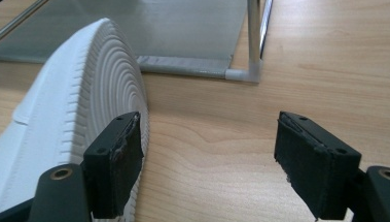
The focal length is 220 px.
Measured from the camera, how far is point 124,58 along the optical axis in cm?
19.0

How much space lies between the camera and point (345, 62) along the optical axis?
23.3 centimetres

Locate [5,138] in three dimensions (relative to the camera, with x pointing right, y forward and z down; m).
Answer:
(-0.107, 0.123, 0.016)

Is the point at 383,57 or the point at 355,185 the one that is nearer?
the point at 355,185

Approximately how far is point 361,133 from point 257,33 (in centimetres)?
11.9

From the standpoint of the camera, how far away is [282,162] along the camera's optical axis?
3.66 inches

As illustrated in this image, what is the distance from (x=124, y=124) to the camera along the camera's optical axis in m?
0.09

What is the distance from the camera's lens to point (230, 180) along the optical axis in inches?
7.11

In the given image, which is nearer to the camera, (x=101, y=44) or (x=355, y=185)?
(x=355, y=185)

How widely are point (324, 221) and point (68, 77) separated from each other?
0.19 metres

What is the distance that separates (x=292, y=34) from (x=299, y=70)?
0.06m

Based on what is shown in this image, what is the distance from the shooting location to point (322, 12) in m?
0.29

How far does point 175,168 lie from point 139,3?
31.3 cm

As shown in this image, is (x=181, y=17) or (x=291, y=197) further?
(x=181, y=17)

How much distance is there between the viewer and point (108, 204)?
0.07 m

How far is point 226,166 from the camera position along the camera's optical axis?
188 millimetres

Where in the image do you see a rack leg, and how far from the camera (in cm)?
(253, 36), 19.5 cm

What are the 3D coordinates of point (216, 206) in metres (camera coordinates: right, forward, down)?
(0.016, 0.171, 0.073)
